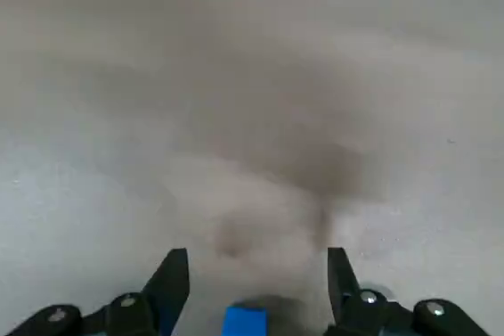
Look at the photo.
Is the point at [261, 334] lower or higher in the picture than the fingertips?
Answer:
lower
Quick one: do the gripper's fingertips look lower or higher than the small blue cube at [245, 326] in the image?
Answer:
higher
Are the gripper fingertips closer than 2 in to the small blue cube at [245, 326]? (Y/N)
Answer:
Y
